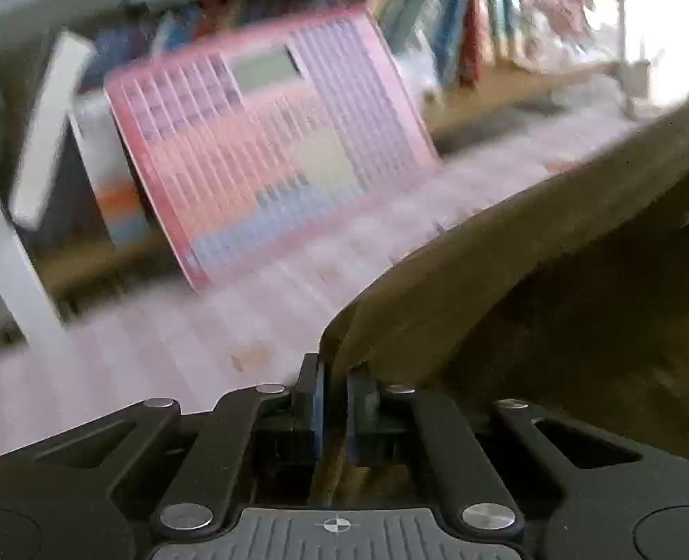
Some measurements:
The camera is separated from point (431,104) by 628 mm.
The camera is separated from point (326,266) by 464 mm.
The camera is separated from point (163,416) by 90 mm.
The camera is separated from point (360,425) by 100 mm.
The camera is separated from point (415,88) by 609 mm.
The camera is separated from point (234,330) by 409 mm.
